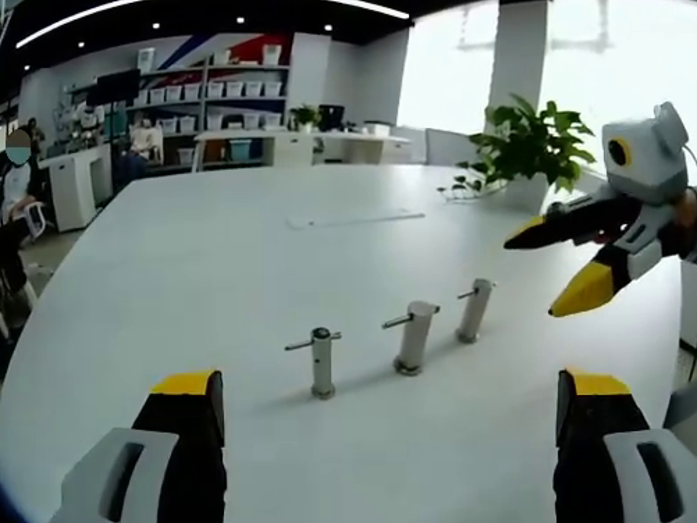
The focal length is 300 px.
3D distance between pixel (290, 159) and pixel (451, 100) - 7 feet
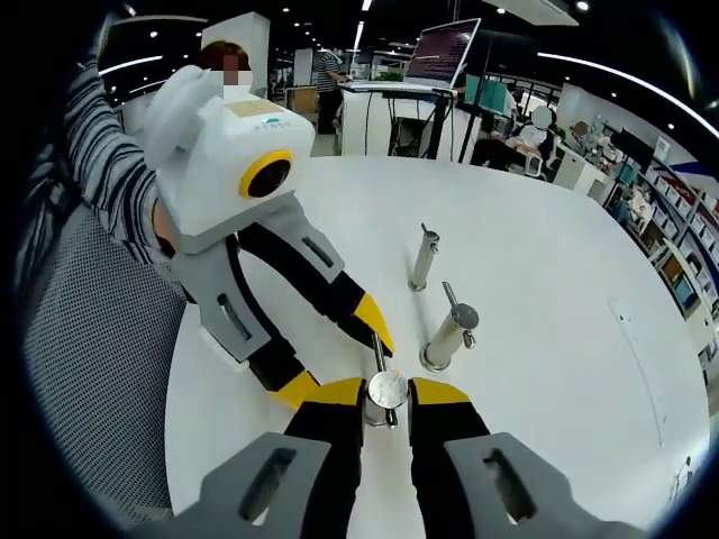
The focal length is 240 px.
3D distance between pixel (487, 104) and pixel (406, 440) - 6 feet
